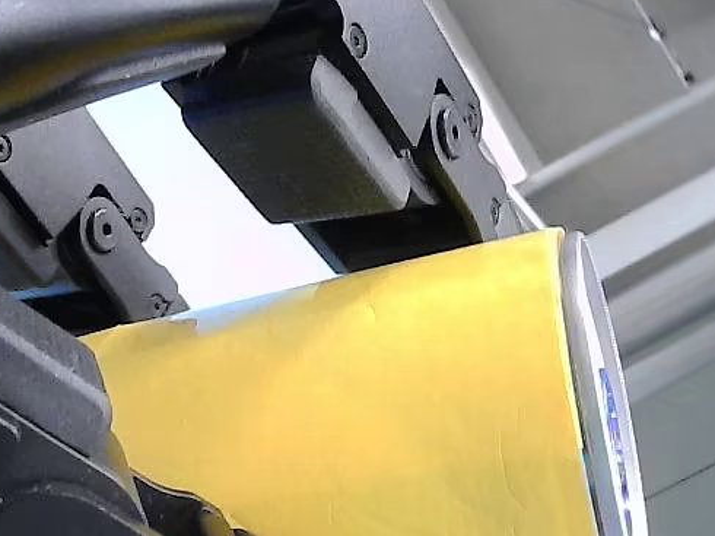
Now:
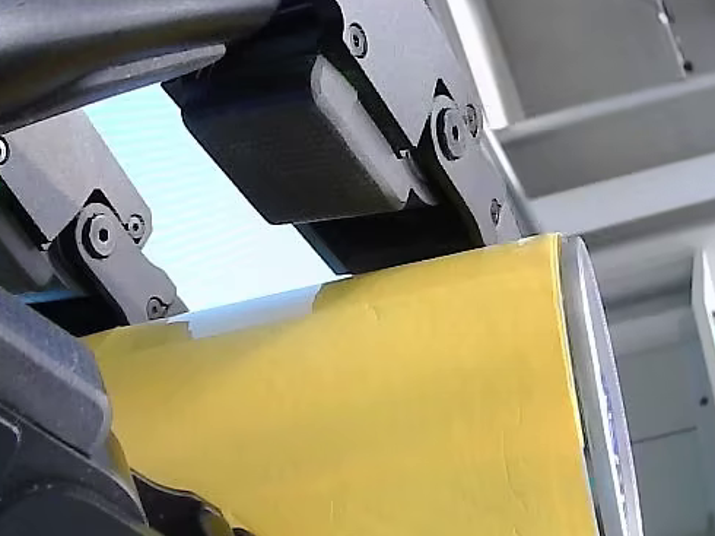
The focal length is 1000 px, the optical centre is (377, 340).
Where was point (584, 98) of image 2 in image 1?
[596, 133]
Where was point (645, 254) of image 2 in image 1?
[690, 273]
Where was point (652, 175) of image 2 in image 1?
[680, 194]
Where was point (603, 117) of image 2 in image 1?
[619, 148]
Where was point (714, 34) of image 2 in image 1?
[706, 37]
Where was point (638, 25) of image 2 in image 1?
[631, 47]
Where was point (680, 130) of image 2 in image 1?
[696, 142]
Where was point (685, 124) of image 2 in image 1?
[699, 135]
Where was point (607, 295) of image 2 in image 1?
[662, 322]
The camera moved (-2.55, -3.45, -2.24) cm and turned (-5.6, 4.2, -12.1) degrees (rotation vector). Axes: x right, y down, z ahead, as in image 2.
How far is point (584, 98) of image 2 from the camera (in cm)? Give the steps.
In image 1: (596, 133)
Lens distortion: too large to triangulate
Depth by eye ≈ 258.5 cm
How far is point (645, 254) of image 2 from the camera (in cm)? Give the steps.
In image 1: (690, 273)
Lens distortion: too large to triangulate
Depth by eye ≈ 238.4 cm
